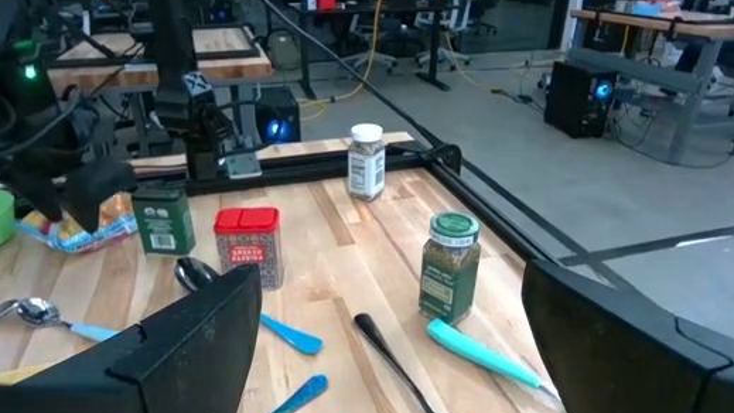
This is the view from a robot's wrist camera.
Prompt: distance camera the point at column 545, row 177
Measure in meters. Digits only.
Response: 2.858

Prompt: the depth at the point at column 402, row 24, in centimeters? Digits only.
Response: 494.9

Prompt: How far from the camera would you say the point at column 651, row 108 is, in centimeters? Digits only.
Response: 320.8

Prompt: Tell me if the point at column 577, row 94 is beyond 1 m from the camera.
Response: yep

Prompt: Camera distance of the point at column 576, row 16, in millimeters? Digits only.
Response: 3466

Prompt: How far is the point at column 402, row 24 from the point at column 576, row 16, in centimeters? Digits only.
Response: 197.2

